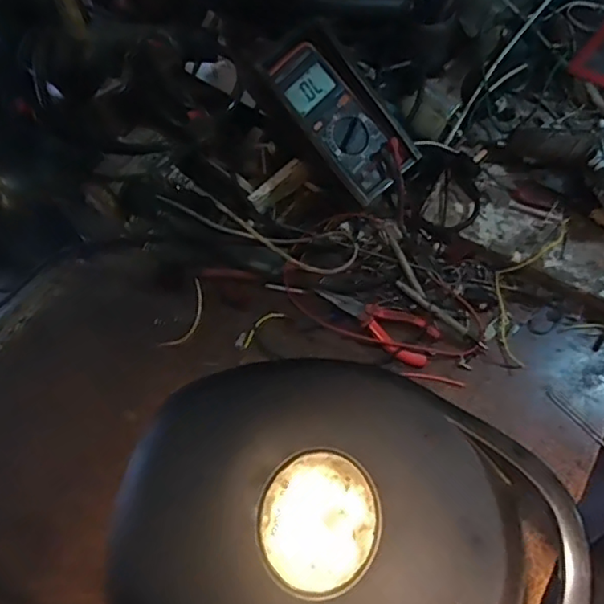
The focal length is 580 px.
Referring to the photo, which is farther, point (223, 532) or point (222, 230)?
point (222, 230)

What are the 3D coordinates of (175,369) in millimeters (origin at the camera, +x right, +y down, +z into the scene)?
(-138, 74, 630)

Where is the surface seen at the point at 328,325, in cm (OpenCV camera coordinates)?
(2.9, 2.6, 63.8)

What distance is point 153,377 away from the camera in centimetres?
62.6

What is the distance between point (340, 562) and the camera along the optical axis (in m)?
0.45

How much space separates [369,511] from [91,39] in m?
0.46

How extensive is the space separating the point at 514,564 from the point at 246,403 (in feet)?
0.83

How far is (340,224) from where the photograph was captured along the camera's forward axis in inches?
27.69

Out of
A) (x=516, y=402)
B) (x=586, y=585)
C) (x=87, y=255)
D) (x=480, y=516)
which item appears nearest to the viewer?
(x=586, y=585)

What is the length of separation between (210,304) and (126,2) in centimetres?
34.1

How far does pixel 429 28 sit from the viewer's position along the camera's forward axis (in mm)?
744

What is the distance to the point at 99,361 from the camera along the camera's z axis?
2.051ft

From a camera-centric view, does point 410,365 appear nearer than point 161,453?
No

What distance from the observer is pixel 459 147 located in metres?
0.74

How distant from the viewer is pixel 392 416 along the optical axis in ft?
1.67

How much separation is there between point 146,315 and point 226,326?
92mm

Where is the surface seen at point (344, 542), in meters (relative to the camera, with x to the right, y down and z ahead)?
(0.033, 0.190, 0.457)

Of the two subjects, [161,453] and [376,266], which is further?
[376,266]

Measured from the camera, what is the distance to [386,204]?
0.70 metres

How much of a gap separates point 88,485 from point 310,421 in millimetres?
234

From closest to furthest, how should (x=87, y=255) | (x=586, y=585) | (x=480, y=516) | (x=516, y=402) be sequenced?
(x=586, y=585), (x=480, y=516), (x=516, y=402), (x=87, y=255)

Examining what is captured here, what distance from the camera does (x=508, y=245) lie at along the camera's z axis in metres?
0.67

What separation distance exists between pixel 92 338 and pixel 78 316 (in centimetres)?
3.4
